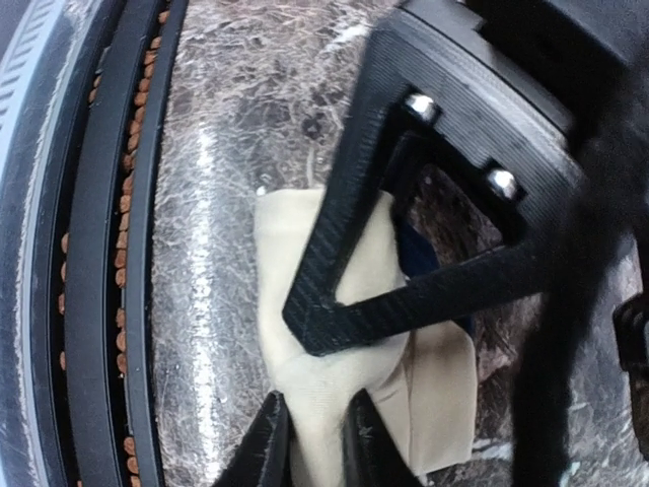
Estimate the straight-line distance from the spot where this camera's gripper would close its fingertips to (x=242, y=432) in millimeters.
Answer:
32

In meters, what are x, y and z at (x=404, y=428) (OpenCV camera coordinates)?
(0.028, 0.059, 0.097)

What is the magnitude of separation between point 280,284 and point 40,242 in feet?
0.36

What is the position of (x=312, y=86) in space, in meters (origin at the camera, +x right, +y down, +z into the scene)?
(-0.001, -0.065, 0.136)

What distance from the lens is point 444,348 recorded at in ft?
0.36

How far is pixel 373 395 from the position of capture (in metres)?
0.09

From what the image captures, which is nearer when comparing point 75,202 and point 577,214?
point 577,214

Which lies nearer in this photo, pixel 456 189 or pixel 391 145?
pixel 391 145

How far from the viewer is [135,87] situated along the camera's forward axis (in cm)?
13.5

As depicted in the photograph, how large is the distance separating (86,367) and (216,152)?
0.10 metres

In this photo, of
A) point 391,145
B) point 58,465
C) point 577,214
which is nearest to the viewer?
point 577,214

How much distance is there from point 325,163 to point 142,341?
0.310 ft

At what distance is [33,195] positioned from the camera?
0.388ft

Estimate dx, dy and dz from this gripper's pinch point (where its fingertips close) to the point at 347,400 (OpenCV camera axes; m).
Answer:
(0.008, -0.012, -0.011)

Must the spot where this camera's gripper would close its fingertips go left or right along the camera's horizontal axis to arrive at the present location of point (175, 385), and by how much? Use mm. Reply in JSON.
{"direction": "left", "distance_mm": 50}

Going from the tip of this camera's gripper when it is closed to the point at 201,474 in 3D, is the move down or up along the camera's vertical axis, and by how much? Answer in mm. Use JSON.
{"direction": "down", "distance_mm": 32}

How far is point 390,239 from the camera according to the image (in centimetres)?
9.4

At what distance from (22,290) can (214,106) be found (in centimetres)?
11.4

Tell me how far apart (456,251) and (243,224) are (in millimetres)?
79

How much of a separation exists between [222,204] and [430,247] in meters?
0.08

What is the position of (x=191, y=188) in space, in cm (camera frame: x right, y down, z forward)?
(-4.7, -2.1, 12.4)

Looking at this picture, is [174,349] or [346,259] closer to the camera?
[346,259]

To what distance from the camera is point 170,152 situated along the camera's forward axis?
127 mm

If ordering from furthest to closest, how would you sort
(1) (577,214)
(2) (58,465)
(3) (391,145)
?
1. (2) (58,465)
2. (3) (391,145)
3. (1) (577,214)

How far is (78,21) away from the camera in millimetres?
139

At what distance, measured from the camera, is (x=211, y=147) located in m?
0.13

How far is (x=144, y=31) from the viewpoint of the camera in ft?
0.46
